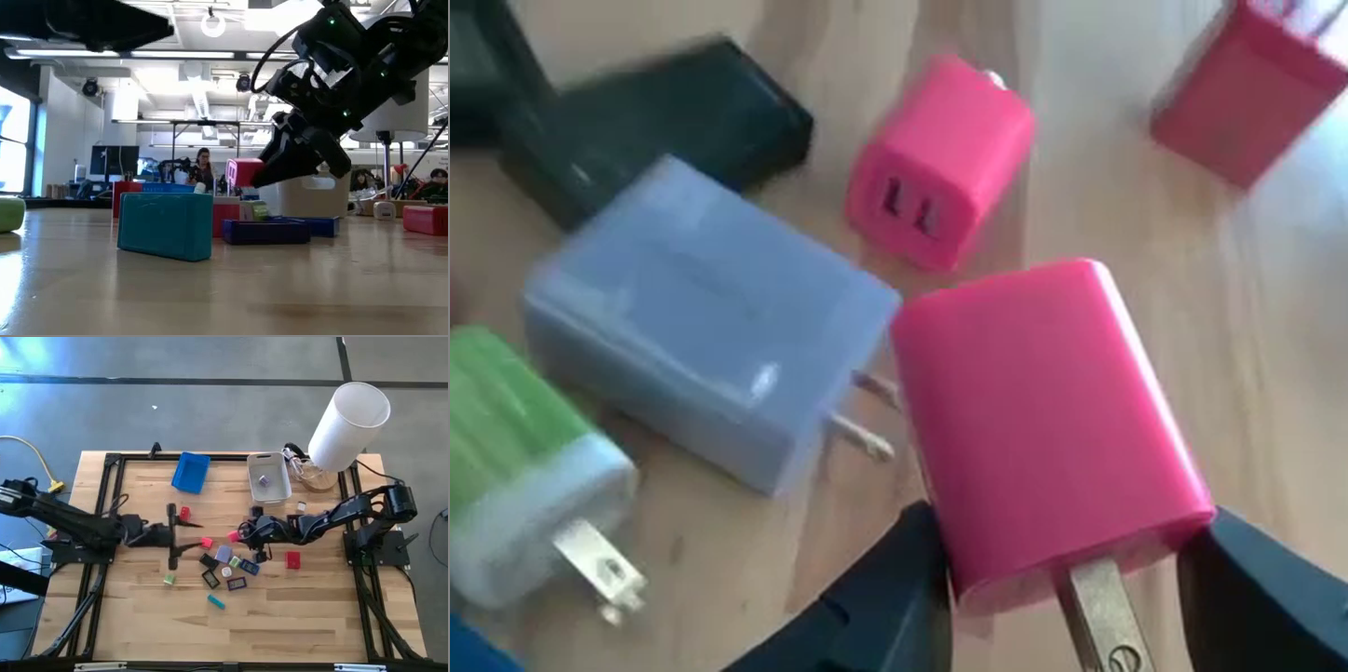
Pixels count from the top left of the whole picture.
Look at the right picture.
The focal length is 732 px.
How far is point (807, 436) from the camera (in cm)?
13.8
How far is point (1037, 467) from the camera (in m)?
0.087
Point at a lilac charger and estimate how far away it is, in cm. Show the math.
Position in the image: (701, 316)
Opposite edges: (668, 438), (792, 226)
Span in the image = √((792 - 668)² + (438 - 226)²) = 246 px
Actual span ≈ 5.0 cm
Distance = focal length · actual span / span in the image = 732 · 5.0 / 246 = 14.9 cm
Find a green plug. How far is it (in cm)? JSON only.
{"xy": [476, 451], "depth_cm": 11.0}
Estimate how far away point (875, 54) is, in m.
0.227
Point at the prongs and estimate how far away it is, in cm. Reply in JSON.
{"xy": [1096, 637], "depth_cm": 8.5}
